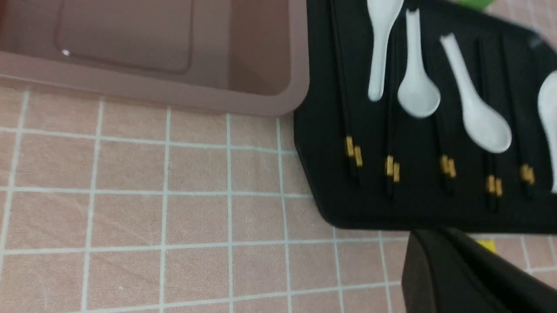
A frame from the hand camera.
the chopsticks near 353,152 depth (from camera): 363 millimetres
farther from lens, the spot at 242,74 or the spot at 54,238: the spot at 242,74
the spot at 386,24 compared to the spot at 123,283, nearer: the spot at 123,283
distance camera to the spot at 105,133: 283 millimetres
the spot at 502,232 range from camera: 414 millimetres
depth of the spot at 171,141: 300 millimetres
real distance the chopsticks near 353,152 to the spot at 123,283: 219 millimetres
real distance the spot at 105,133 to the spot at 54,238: 78 millimetres
